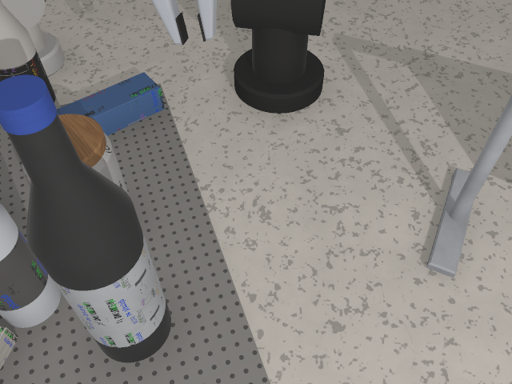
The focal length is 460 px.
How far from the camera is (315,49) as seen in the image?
79.5 centimetres

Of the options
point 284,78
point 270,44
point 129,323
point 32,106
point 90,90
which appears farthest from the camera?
point 90,90

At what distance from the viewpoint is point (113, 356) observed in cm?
44.6

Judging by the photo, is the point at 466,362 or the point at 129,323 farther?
the point at 466,362

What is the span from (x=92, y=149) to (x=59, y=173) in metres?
0.169

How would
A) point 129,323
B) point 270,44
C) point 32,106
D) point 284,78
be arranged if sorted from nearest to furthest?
1. point 32,106
2. point 129,323
3. point 270,44
4. point 284,78

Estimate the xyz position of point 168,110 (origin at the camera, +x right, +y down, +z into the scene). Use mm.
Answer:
(-131, -121, 692)

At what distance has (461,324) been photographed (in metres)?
0.480

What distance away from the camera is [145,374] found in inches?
17.62

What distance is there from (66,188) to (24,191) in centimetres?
35.5

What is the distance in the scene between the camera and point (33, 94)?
245 millimetres

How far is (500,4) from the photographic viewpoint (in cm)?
88.6

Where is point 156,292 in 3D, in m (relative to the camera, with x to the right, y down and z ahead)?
(-0.088, 0.089, 0.410)

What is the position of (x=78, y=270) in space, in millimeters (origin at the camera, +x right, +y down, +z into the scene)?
(-121, 53, 316)

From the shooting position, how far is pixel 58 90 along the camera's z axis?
0.726 m

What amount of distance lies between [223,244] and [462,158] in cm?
34.6

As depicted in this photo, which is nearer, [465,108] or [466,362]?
[466,362]

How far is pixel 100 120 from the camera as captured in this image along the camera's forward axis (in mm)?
632

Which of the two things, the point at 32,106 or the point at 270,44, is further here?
the point at 270,44

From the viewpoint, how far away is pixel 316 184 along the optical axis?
0.602 m

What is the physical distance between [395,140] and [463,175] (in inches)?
4.11

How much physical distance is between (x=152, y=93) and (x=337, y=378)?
0.446 meters

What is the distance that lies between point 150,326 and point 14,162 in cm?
34.8
